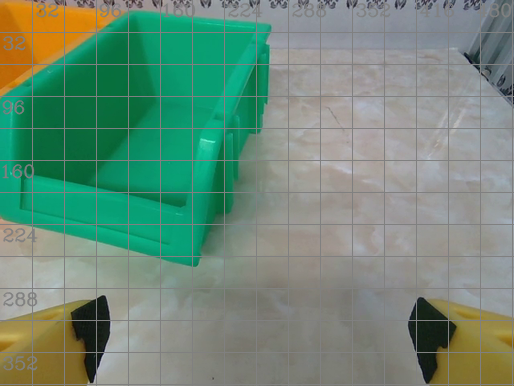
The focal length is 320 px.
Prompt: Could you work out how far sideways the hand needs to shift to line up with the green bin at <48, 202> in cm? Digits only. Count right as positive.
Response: -11.3

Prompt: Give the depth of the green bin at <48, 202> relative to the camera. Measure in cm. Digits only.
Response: 16.9

